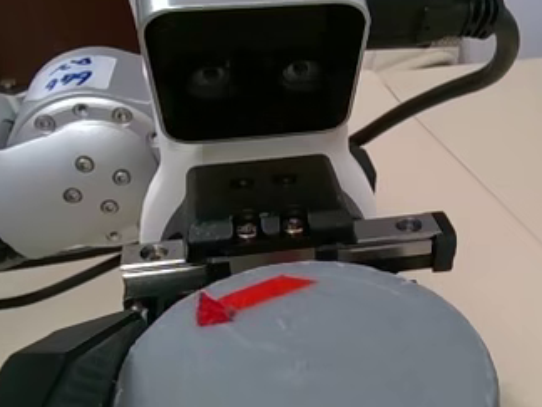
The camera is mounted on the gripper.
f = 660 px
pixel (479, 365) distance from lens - 7.9 cm
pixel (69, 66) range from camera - 21.9 cm
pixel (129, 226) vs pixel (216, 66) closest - pixel (216, 66)
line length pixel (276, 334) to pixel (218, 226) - 5.8 cm
